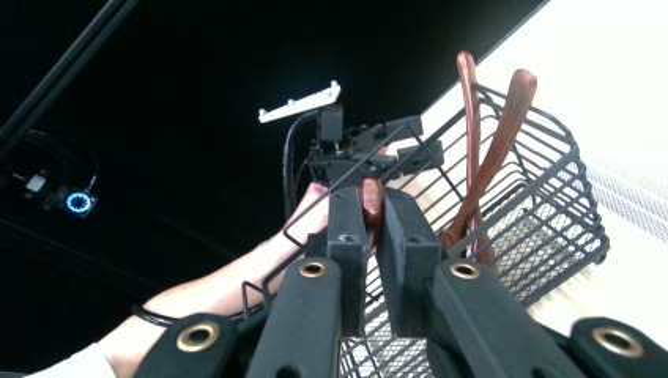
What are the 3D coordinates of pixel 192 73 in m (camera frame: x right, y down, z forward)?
(-0.374, -0.308, 0.908)

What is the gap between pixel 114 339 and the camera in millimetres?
386

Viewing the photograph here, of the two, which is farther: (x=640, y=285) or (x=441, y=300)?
(x=640, y=285)

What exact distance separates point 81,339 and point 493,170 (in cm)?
125.4

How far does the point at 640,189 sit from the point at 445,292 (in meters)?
0.273

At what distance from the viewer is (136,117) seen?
0.937 metres

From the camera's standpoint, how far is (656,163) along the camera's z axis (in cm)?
25.1

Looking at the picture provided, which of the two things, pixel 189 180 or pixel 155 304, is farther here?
pixel 189 180

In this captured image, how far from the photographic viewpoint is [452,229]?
235 millimetres

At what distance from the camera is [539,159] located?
31.3cm

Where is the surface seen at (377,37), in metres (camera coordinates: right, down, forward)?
(0.124, -0.430, 0.967)

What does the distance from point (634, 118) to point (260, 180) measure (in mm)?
997

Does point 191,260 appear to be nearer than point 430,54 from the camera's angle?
No

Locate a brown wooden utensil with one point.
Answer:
[372,203]

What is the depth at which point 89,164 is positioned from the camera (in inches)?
38.87

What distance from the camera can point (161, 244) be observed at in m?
1.169

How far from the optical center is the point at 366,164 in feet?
0.991

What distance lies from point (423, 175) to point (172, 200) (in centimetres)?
96.4
